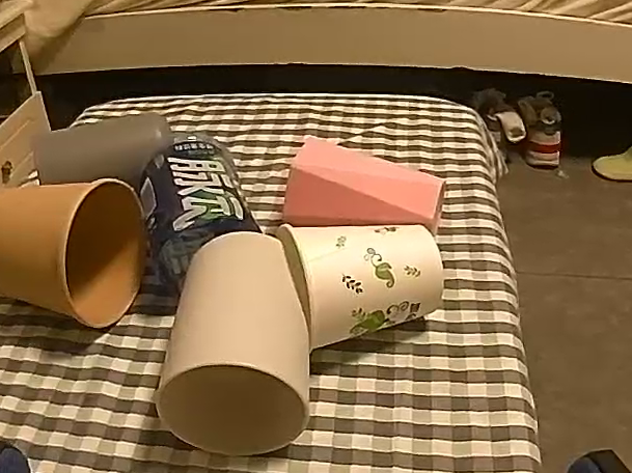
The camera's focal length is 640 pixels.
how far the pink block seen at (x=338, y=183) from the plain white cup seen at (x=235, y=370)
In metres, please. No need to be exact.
0.17 m

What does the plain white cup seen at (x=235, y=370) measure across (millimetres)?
64 mm

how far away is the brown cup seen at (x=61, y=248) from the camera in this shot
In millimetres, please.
328 mm

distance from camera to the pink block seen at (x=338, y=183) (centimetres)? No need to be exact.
40 cm

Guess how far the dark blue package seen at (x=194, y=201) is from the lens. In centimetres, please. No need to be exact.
36 cm

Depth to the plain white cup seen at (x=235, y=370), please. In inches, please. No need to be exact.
11 in

